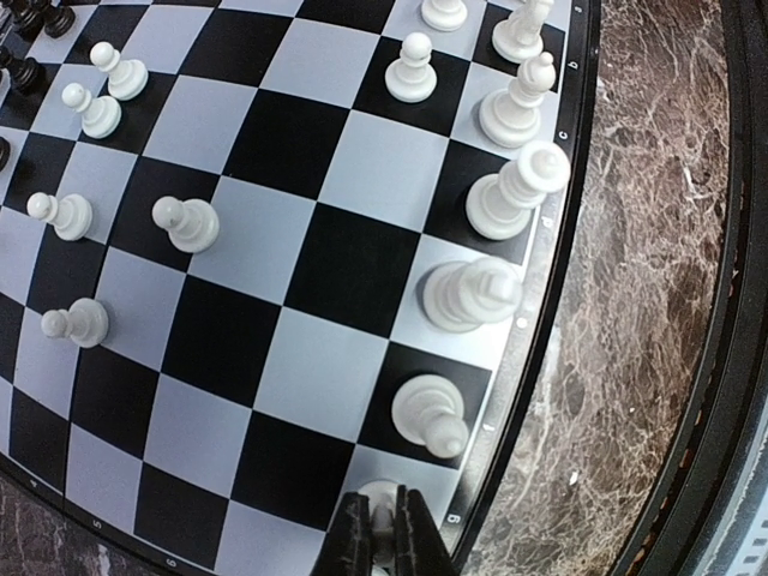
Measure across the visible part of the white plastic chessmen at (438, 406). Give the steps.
Real span: about 2.0 cm
Edge pixels: (417, 444), (452, 382)
Span in the image = sqrt((452 - 417)^2 + (444 - 382)^2) = 71 px
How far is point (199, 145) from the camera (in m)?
0.117
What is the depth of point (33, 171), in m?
0.116
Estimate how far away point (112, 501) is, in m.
0.110
